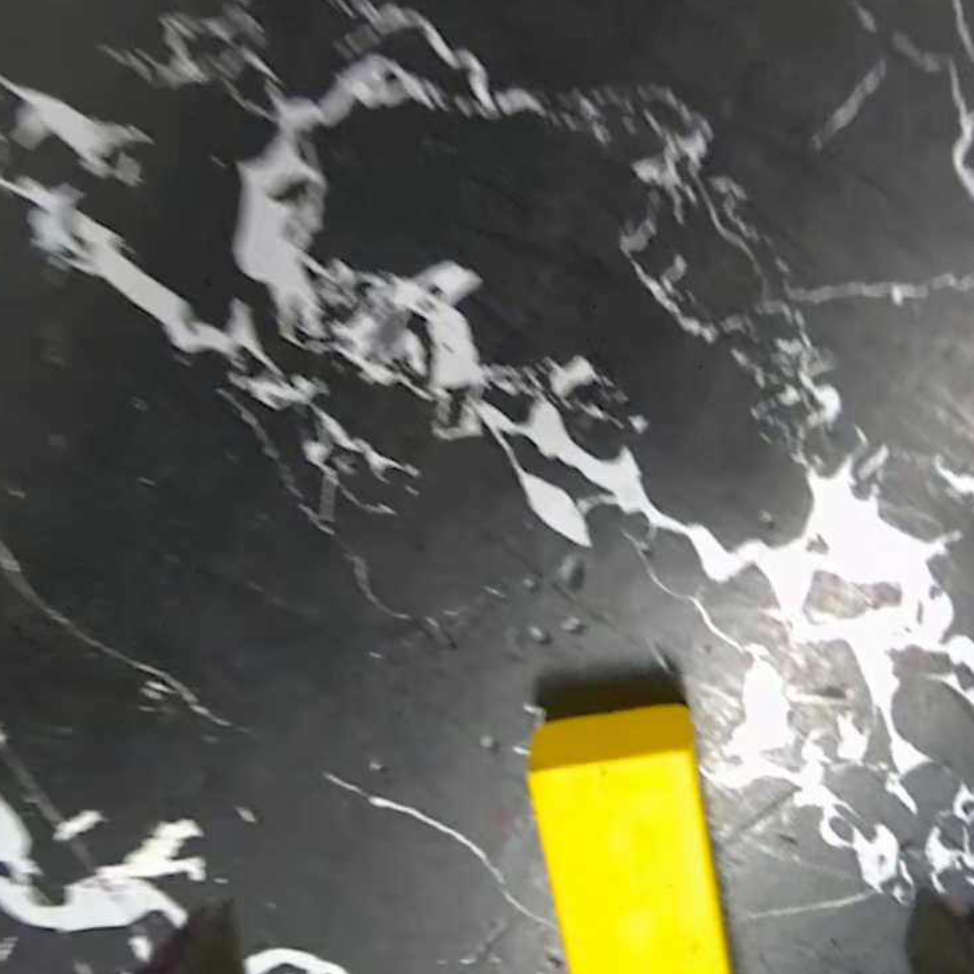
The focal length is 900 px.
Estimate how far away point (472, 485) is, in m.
0.166
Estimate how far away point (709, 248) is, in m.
0.153
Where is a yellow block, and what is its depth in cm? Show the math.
Position in the image: (616, 772)
Endpoints: (569, 971), (725, 945)
Size in the image = sqrt((725 - 569)**2 + (971 - 945)**2) = 158 px
True size ~ 2.9 cm
Depth = focal length * true size / size in the image = 900 * 2.9 / 158 = 16.5 cm
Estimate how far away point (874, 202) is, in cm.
14.9
